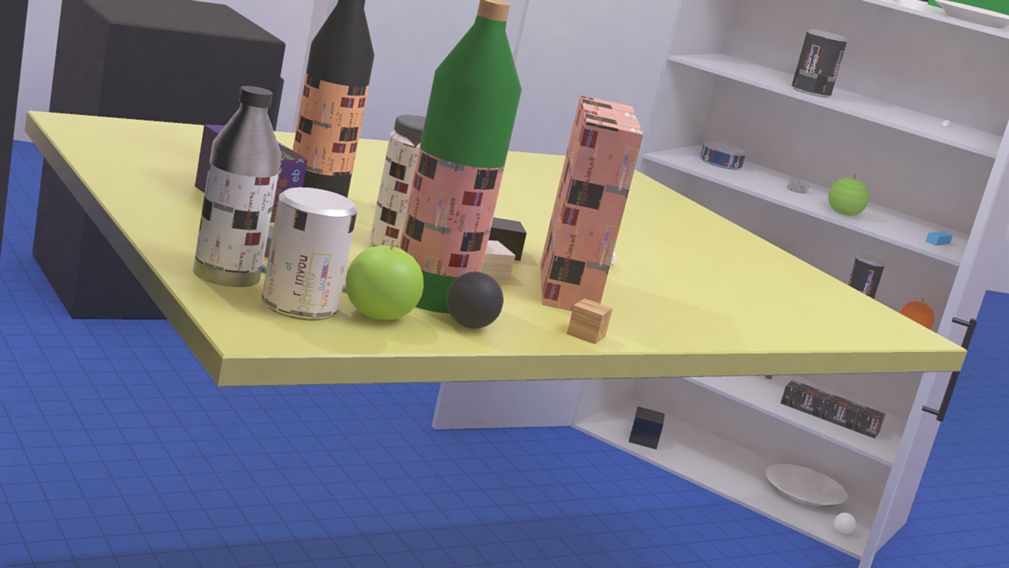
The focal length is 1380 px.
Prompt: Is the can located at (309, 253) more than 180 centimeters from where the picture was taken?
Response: no

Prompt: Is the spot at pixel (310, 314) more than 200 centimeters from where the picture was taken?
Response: no

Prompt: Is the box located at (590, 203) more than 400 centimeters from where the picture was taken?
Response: no

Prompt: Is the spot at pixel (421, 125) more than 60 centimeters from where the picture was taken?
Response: yes

